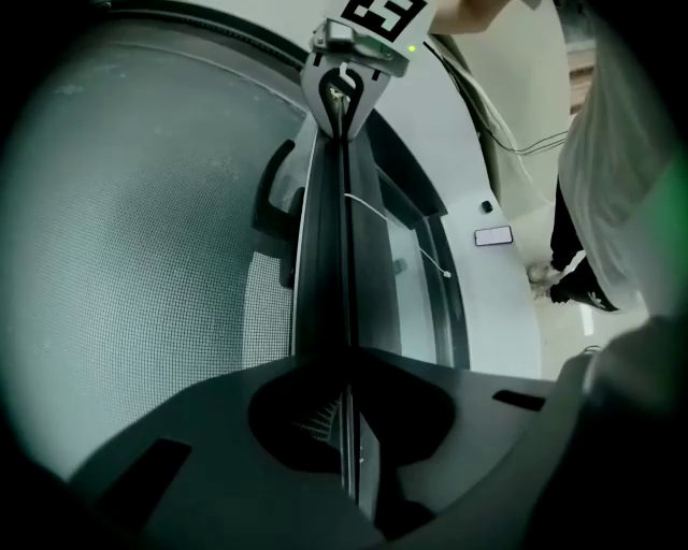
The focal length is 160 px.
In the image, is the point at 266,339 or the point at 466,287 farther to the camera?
the point at 466,287

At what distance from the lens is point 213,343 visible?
0.11 m

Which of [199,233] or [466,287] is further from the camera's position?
[466,287]

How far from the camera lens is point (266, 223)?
0.14 metres

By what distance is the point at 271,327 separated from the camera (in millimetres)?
138

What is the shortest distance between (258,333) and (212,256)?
0.265ft

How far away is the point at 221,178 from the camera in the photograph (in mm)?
137

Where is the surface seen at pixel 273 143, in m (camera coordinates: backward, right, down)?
(-0.193, -0.105, -0.192)

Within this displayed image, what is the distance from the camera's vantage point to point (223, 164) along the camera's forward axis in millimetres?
140

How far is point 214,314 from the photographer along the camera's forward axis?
113mm

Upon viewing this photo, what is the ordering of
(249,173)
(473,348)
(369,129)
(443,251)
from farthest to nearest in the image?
(443,251) > (473,348) > (369,129) > (249,173)

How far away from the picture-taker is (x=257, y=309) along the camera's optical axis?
0.14 metres

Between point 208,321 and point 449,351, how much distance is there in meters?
0.75

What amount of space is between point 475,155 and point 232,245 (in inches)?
32.05

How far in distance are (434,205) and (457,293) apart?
432 mm

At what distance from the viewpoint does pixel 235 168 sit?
5.89 inches

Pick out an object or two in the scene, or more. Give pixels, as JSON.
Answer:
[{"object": "bar", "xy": [333, 269]}, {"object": "mesh", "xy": [141, 214]}]

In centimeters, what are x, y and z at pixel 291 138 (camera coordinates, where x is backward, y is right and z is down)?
(-21.6, -8.6, -22.1)
